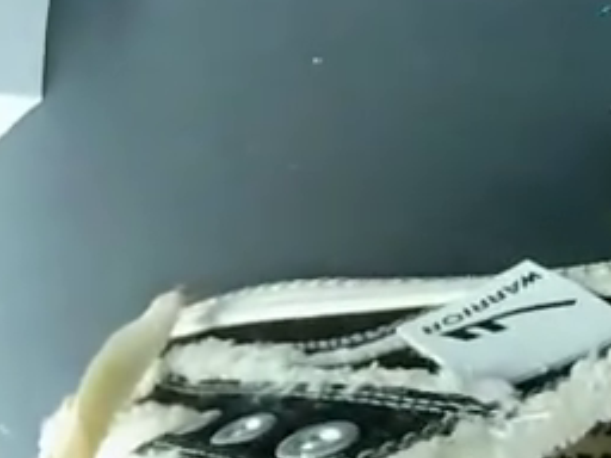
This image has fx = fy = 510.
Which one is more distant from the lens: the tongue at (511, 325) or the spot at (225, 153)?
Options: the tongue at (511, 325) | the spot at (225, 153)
the spot at (225, 153)

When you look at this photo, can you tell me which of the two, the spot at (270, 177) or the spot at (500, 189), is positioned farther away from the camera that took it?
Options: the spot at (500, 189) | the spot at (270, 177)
the spot at (270, 177)

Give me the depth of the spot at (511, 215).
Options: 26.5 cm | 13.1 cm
13.1 cm

